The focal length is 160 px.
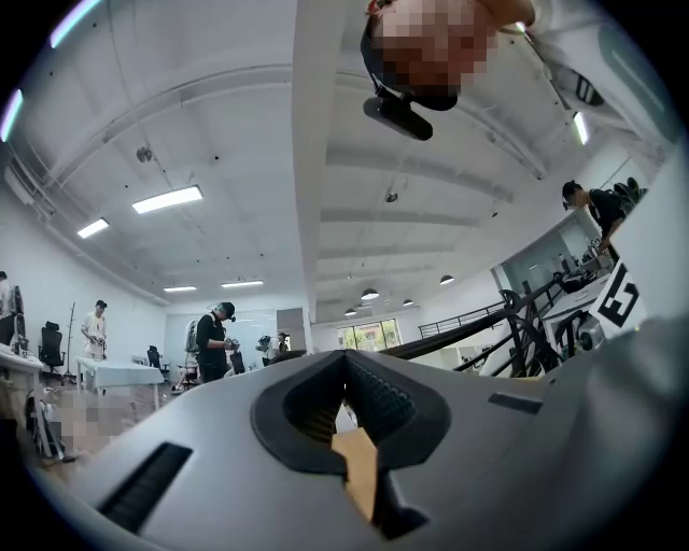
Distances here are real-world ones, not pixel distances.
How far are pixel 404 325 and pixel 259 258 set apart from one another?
6.972 meters

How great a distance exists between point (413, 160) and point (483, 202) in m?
3.278

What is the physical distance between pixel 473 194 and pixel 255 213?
5.613 meters

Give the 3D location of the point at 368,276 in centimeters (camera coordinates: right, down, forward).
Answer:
(99.7, 9.0, 673.6)

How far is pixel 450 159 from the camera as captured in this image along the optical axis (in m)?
2.542

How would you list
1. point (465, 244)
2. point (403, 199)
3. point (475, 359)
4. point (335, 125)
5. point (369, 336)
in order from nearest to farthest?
point (475, 359)
point (335, 125)
point (403, 199)
point (465, 244)
point (369, 336)

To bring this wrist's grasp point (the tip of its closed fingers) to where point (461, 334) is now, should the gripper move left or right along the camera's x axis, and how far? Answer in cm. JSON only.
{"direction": "right", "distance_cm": 66.0}

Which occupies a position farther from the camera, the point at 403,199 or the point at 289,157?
the point at 403,199

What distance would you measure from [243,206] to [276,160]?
1264mm

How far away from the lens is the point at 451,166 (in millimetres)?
2687

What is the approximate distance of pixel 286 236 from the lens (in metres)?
4.126

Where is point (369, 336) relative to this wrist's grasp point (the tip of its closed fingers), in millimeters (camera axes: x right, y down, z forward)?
(1183, 2942, 7329)

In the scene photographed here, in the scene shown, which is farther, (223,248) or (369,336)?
(369,336)

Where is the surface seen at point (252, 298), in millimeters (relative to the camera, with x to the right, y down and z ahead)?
(-3391, 912, 5470)

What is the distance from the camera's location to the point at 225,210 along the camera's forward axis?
2.883 m

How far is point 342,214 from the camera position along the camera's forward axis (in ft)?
12.546

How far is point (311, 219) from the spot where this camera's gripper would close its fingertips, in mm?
1533

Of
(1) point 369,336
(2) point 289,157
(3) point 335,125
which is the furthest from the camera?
(1) point 369,336

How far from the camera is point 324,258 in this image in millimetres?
5130

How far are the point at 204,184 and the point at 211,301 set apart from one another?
4477 mm

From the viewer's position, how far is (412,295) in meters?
8.103

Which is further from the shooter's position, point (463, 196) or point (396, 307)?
point (396, 307)

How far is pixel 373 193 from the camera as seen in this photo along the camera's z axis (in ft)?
10.957

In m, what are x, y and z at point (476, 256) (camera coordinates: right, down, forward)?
(5.318, -0.698, 5.517)

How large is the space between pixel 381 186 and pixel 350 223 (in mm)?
1230

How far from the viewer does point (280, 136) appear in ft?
6.266

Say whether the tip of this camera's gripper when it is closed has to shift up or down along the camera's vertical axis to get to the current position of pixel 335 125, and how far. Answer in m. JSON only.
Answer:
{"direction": "up", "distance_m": 2.239}
